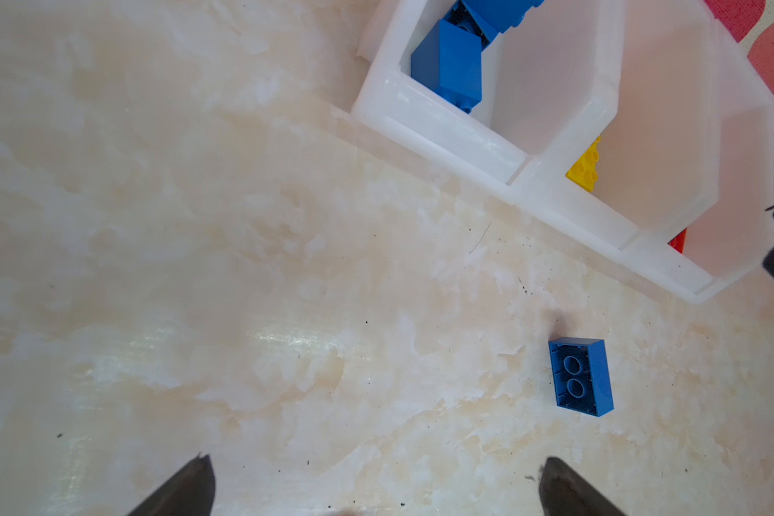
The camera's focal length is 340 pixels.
If the robot picked up the blue lego at (579, 359) and carried it over to the blue brick at (505, 8), would it move up or down in the image? Answer in JSON.
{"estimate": "up"}

what sideways direction should the blue lego at (579, 359) move in to be centred in the image horizontally? Answer in JSON.
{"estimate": "left"}

So, are my fingers currently left of the blue brick at (505, 8)? Answer in JSON.
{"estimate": true}

